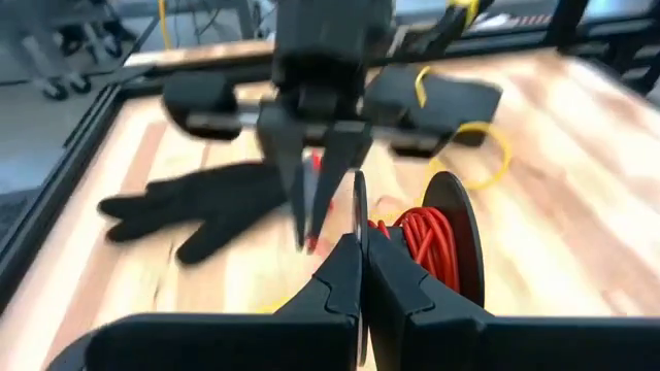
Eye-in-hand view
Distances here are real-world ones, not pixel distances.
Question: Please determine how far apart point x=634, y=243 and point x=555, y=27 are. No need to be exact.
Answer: It's about 42 centimetres.

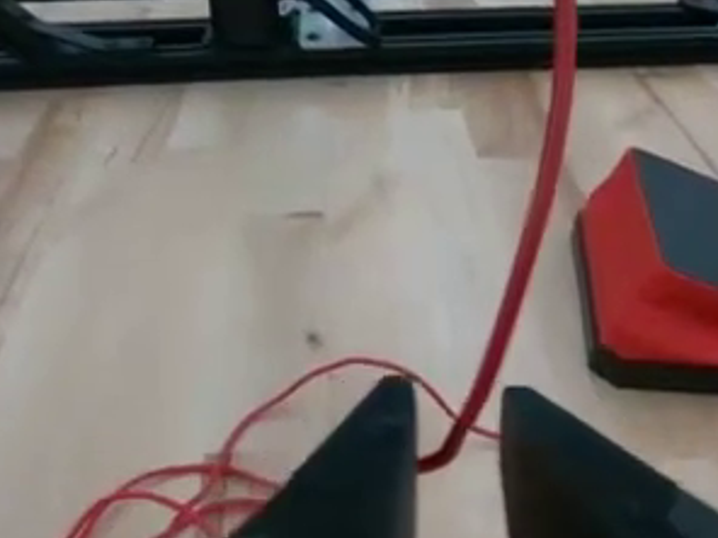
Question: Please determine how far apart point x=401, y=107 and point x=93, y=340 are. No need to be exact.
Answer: It's about 26 centimetres.

